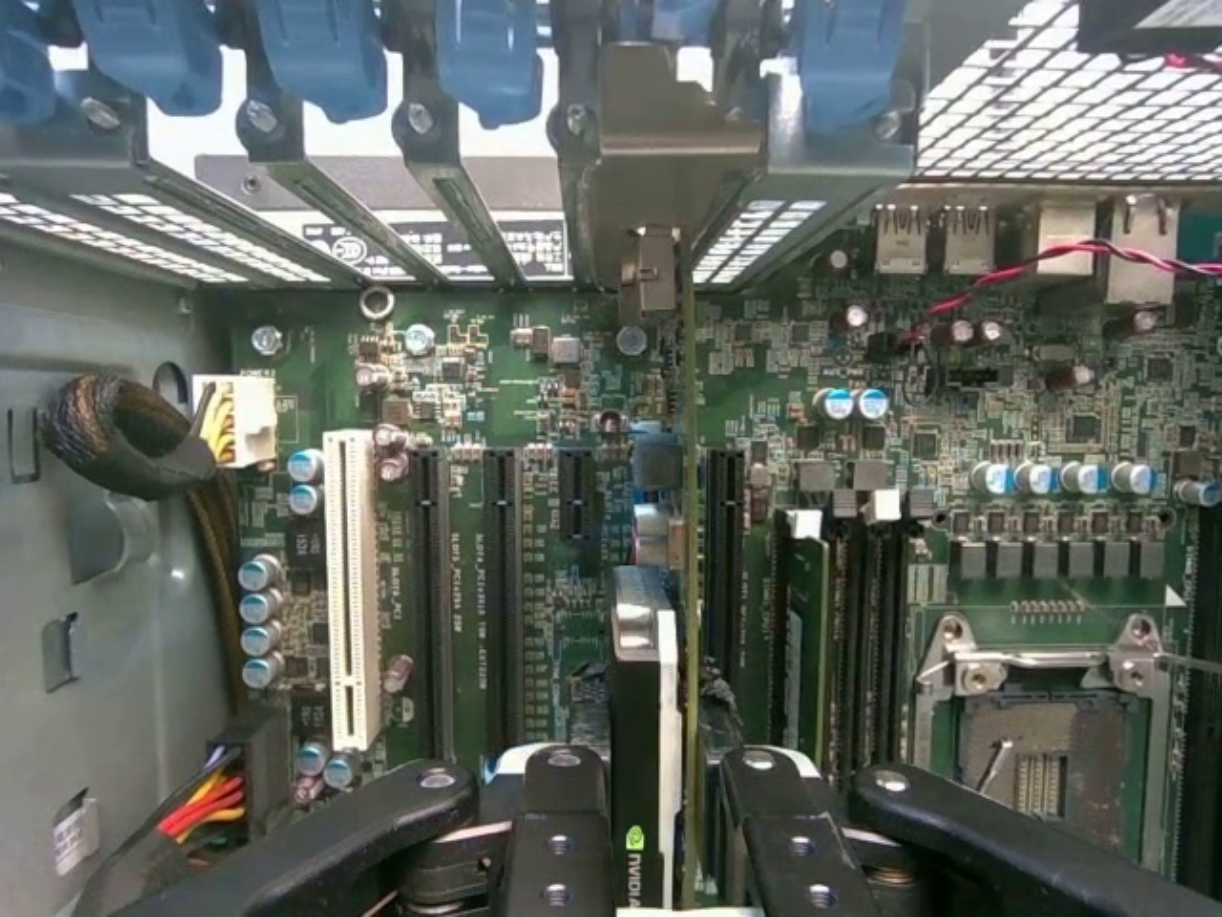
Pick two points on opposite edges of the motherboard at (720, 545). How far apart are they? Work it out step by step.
Real size ≈ 27.4 cm
Edge pixels: (244, 511), (1196, 579)
Apparent size = √((1196 - 244)² + (579 - 511)²) = 954 px
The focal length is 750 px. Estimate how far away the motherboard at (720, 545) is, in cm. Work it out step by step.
Depth = focal length · real size / apparent size = 750 · 27.4 / 954 = 21.5 cm
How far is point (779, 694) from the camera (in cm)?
21.4
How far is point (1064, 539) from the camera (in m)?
0.21
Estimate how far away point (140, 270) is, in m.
0.17
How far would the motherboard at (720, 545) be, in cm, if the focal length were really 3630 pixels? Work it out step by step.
Depth = focal length · real size / apparent size = 3630 · 27.4 / 954 = 104.3 cm
